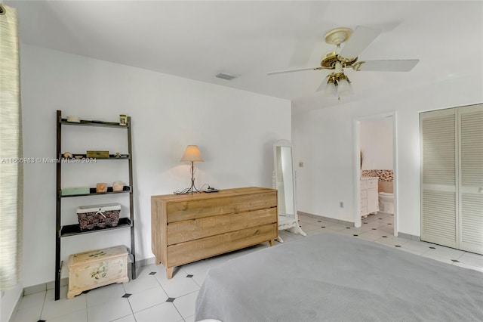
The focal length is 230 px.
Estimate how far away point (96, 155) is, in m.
2.51
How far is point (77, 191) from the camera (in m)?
2.37
